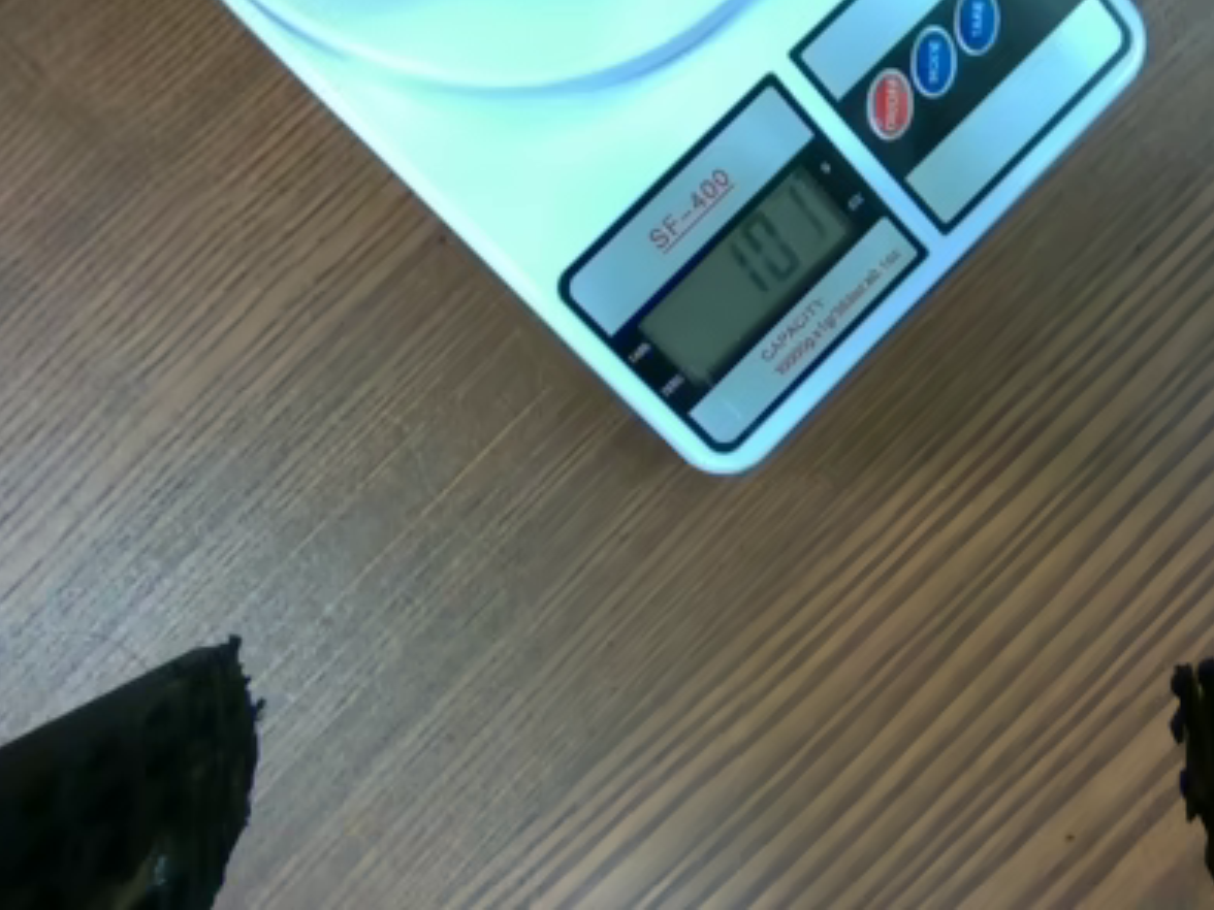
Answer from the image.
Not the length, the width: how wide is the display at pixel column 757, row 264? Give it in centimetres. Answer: 2 cm
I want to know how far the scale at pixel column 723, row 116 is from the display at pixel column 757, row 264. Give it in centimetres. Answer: 3 cm
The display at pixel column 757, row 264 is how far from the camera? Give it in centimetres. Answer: 23 cm
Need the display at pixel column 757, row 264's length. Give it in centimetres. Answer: 5 cm
